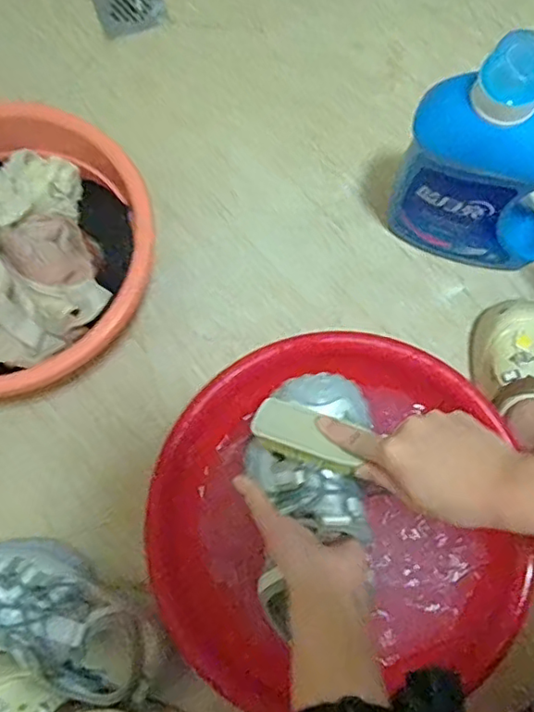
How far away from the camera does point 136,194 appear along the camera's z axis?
675 millimetres

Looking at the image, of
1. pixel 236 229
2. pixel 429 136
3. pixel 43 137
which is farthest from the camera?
pixel 236 229

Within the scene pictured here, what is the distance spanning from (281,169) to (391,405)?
0.359m

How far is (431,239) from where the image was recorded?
2.364 ft

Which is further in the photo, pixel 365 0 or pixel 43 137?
pixel 365 0

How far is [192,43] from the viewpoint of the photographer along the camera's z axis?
2.786ft

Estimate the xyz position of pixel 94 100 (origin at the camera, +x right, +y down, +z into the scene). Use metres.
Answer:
(-0.234, -0.349, 0.826)

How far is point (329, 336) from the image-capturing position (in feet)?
2.000

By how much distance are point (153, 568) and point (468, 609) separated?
1.022 feet

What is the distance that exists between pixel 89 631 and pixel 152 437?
22.4 centimetres

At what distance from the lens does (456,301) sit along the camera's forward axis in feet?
2.423

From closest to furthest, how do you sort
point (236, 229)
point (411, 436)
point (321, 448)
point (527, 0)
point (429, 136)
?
point (411, 436)
point (321, 448)
point (429, 136)
point (236, 229)
point (527, 0)

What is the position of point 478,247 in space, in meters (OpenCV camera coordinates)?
(0.254, -0.129, 0.696)

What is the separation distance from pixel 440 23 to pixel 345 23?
136 millimetres

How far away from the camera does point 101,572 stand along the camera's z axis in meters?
0.678

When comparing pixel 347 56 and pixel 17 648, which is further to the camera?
pixel 347 56

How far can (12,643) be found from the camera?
1.955 ft

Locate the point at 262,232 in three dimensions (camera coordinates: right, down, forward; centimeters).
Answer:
(-0.5, -16.0, 77.3)

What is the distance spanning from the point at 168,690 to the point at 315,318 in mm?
447

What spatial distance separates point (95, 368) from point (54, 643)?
11.94 inches

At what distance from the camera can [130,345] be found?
0.742 m

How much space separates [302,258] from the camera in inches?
30.00
